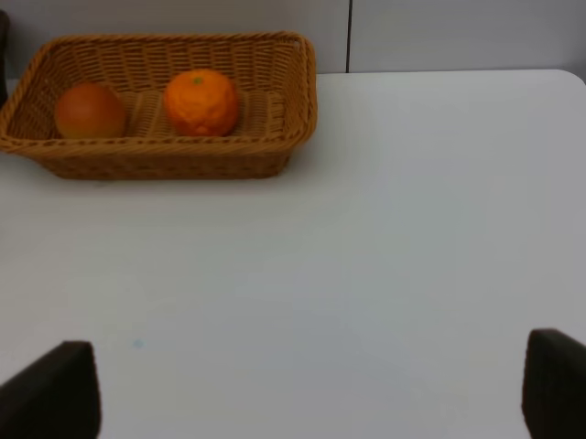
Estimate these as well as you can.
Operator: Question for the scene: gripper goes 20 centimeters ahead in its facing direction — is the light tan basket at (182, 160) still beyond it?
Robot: yes
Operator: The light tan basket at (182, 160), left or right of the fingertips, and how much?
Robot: left by 10.5 centimeters
